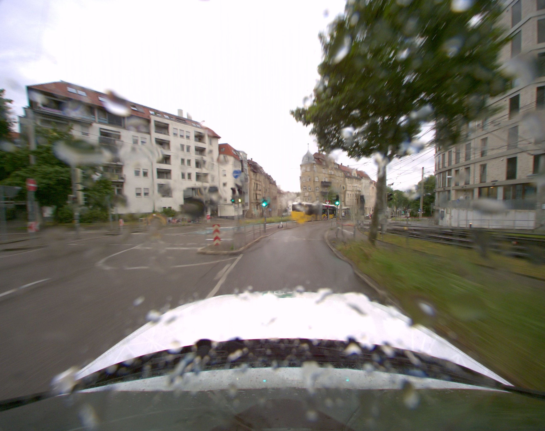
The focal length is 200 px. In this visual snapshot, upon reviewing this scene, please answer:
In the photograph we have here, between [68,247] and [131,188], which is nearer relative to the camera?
[68,247]

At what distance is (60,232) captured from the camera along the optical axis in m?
18.6

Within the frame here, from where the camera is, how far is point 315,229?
2045 centimetres

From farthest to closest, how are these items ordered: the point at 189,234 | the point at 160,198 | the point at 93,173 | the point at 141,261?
the point at 160,198
the point at 93,173
the point at 189,234
the point at 141,261

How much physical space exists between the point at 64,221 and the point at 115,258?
3075cm

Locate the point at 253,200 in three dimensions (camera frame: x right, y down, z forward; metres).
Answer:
(-7.40, -4.27, 64.61)

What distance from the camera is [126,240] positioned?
1231cm

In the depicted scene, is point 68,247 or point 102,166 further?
point 102,166

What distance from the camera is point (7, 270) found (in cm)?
537

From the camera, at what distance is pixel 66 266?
5.82 metres

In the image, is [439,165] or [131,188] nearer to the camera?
[439,165]

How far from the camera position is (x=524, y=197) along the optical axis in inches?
661

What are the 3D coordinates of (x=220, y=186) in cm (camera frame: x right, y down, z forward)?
(-1329, -656, 4855)

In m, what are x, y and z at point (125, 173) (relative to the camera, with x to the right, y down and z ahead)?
(-25.55, -6.81, 34.60)

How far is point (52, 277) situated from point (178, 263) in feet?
8.82

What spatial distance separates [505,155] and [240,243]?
27913mm

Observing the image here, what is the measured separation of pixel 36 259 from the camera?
6.96 metres

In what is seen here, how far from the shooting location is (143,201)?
3658 cm

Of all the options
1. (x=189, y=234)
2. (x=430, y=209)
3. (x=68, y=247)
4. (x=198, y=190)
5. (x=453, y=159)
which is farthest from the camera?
(x=430, y=209)

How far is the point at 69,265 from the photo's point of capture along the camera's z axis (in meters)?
5.90

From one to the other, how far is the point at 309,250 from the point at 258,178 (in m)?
61.7

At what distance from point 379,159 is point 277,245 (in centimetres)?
541

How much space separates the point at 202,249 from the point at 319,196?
64.8 metres
